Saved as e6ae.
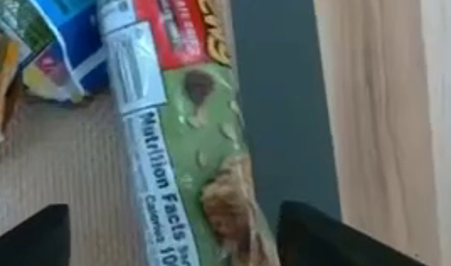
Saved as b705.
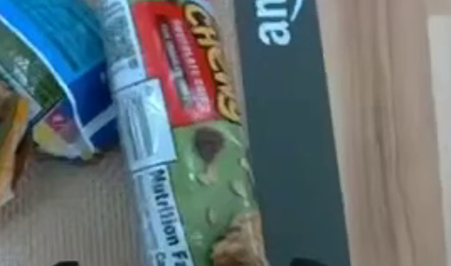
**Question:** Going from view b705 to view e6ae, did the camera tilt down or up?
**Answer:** down

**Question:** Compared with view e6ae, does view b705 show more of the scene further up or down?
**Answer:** up

